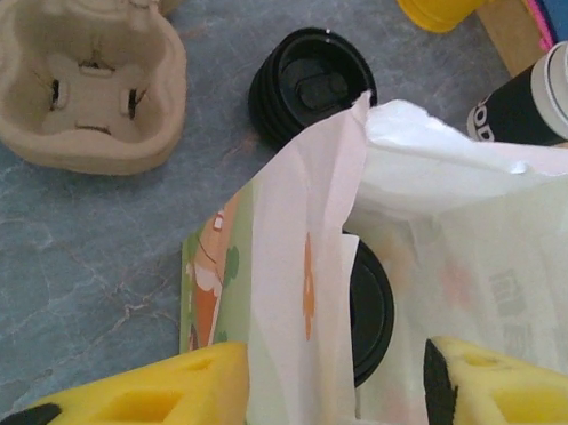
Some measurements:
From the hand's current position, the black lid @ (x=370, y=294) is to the right.
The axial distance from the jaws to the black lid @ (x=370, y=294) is 127 mm.
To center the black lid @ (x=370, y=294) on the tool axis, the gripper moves 20 mm right and 82 mm down.
